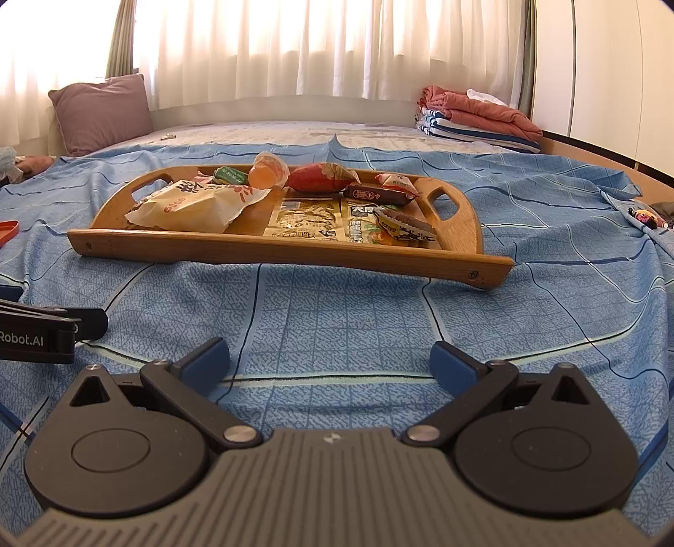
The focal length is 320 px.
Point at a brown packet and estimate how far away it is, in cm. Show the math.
Pixel: (295, 217)
Endpoints: (271, 215), (341, 219)
Size in pixels = √((341 − 271)² + (219 − 215)²) = 70 px
Real size ≈ 6.6 cm
Depth = focal length × real size / size in pixels = 320 × 6.6 / 70 = 30.2 cm
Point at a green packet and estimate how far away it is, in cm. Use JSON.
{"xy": [230, 175], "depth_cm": 36.7}
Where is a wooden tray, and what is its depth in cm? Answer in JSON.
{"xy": [455, 257], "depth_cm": 19.9}
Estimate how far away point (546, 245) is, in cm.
26.4
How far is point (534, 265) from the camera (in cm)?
23.5
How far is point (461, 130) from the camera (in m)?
1.17
